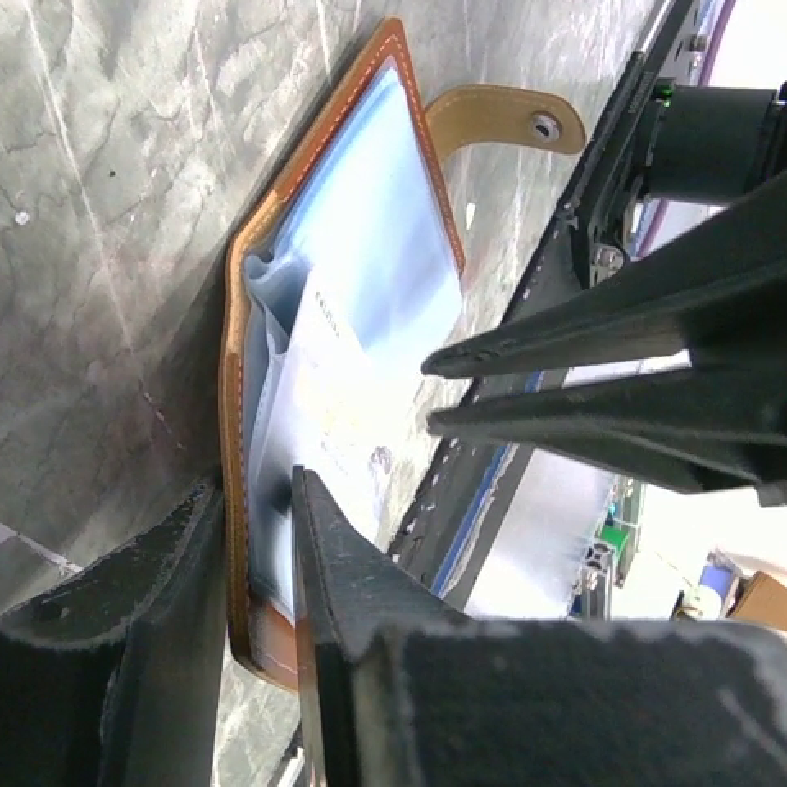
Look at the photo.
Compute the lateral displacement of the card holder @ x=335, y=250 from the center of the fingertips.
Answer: right 0.6 in
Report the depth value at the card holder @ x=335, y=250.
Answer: about 6.8 in
